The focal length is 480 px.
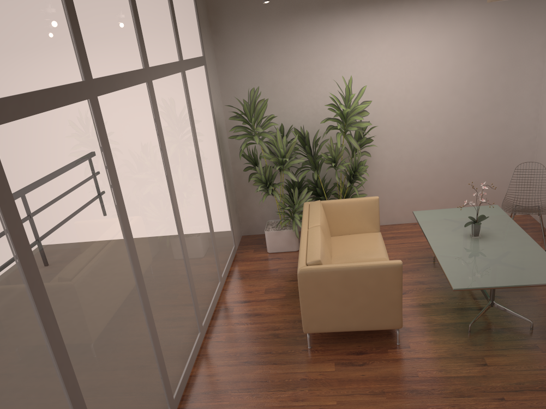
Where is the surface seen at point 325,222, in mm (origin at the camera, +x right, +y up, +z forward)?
(550, -192, 5072)

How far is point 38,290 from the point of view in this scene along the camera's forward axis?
210cm

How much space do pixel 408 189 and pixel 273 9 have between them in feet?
9.41

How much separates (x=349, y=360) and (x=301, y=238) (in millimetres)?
1228

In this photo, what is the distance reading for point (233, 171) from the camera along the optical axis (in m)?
6.74

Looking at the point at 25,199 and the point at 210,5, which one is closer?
the point at 25,199

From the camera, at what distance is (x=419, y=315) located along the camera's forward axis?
455cm

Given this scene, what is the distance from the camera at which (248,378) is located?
3.92m

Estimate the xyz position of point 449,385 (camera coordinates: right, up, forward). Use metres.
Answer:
(1.35, -1.38, 3.58)

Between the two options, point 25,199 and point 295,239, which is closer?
point 25,199

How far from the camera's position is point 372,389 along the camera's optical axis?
143 inches

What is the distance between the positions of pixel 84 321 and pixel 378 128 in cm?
484

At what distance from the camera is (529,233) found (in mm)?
5976

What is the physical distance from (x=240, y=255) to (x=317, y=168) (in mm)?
1531

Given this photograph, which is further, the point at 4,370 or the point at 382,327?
the point at 382,327

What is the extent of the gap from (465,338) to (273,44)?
4.10 meters

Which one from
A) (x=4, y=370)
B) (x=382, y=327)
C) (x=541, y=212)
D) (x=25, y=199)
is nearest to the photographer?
(x=4, y=370)

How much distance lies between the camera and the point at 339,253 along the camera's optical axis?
512 cm

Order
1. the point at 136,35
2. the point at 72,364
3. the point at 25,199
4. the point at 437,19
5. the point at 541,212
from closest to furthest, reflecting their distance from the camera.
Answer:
the point at 25,199 → the point at 72,364 → the point at 136,35 → the point at 541,212 → the point at 437,19

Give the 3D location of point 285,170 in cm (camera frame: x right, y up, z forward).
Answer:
(14, 41, 585)

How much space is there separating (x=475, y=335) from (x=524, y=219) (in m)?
2.93

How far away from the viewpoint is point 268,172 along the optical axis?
5890mm

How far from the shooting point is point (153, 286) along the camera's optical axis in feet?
11.3
